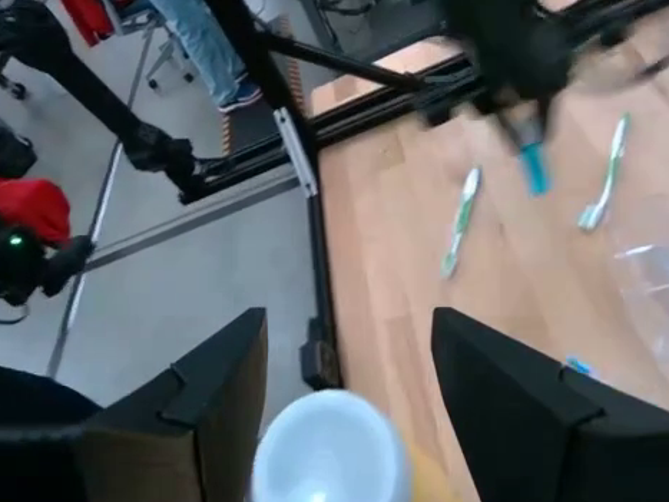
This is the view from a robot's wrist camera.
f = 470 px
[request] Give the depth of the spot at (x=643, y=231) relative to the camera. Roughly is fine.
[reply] 0.53 m
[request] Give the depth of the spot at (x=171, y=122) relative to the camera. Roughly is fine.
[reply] 2.98 m
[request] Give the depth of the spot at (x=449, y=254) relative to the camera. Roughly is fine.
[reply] 0.60 m
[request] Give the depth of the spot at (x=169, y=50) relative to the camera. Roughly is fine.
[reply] 3.40 m
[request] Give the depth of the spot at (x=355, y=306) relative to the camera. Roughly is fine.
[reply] 0.62 m
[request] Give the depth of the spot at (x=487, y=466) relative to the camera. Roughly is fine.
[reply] 0.08 m
